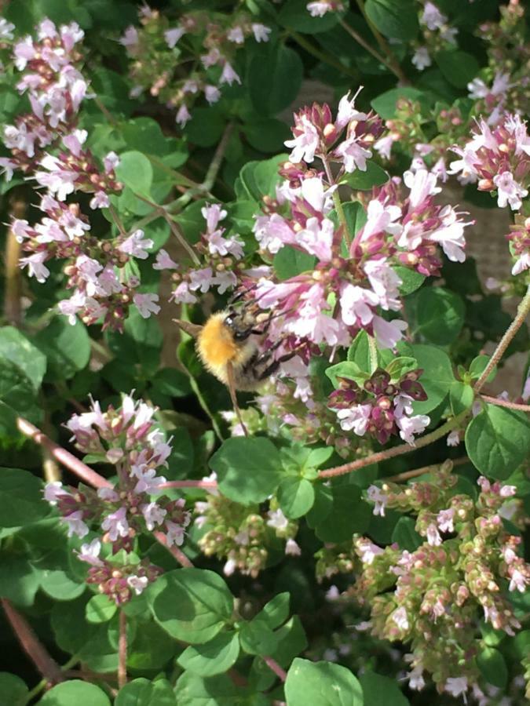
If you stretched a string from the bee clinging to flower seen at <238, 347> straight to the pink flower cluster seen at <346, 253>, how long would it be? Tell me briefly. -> Best guess: 31 mm.
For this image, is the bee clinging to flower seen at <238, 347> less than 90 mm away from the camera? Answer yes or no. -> no
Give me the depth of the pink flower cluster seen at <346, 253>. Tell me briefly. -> Around 182 mm.
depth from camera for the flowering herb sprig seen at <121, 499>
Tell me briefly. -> I'd estimate 205 mm.
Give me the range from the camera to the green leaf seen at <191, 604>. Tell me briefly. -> 207 mm from the camera.
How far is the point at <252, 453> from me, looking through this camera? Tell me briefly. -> Close to 211 mm.
